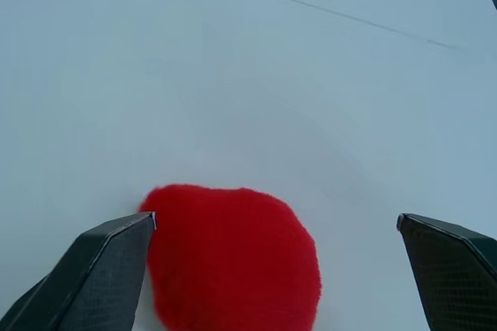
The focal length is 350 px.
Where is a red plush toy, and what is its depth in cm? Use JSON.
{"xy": [233, 275], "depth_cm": 11.2}
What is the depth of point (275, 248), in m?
0.120
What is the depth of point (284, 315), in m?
0.111
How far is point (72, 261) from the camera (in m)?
0.065
